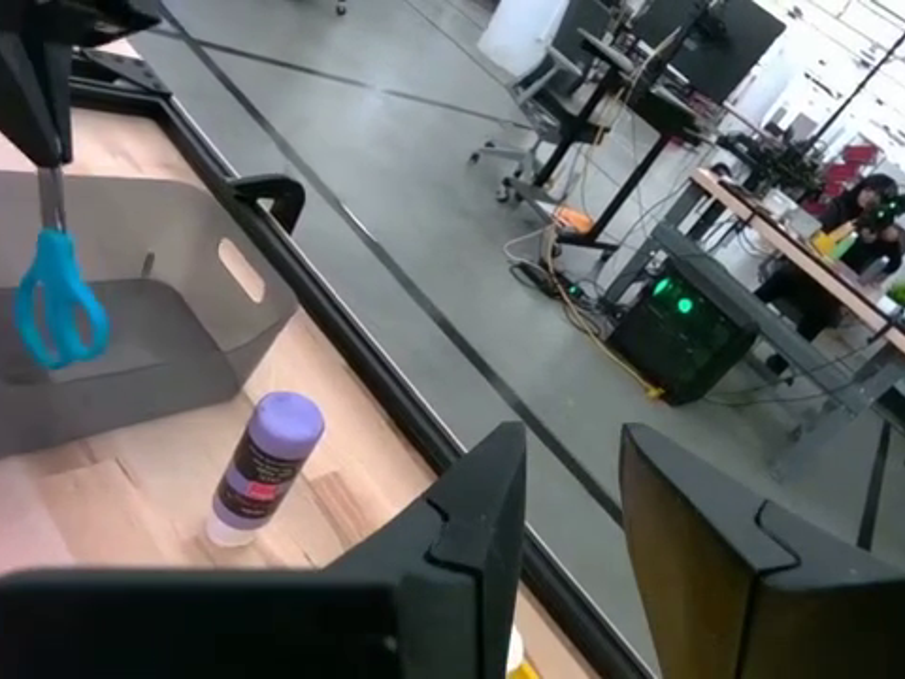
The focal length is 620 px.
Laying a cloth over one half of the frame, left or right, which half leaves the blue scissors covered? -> left
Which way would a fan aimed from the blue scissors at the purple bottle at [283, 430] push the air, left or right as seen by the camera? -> right
